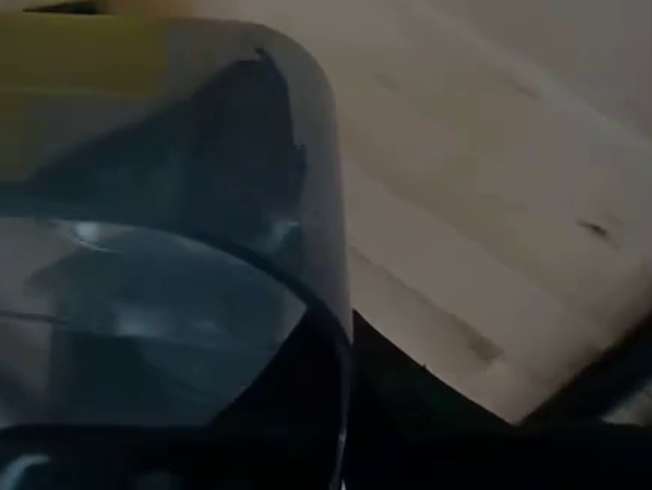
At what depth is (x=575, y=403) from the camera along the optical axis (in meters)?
0.307

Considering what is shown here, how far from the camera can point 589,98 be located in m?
0.256

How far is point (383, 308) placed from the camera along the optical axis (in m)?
0.320

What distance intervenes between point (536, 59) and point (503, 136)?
4.0 cm

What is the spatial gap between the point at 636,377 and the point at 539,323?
58 mm

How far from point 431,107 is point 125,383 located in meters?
0.206

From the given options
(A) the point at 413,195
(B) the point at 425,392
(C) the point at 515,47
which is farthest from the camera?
(A) the point at 413,195

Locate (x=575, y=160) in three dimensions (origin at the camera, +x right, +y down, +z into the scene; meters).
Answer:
(0.131, -0.044, 0.267)

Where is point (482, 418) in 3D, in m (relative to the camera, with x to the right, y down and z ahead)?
(0.020, 0.022, 0.063)

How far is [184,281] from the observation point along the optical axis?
0.553 feet

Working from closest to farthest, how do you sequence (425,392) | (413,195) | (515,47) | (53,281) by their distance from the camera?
(425,392) < (53,281) < (515,47) < (413,195)

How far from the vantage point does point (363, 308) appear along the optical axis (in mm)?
323

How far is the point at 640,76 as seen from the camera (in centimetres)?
24.8

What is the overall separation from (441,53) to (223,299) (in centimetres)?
17.9

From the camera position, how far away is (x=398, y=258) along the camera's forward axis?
0.306m

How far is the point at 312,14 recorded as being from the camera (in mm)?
266

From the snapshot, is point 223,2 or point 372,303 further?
point 372,303

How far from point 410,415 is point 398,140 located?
0.235m

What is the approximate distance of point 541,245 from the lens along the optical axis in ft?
0.937

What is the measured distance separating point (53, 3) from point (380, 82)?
0.195 metres

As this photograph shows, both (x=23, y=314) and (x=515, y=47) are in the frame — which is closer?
(x=23, y=314)

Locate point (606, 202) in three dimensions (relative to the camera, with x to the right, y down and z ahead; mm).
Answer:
(149, -23, 271)
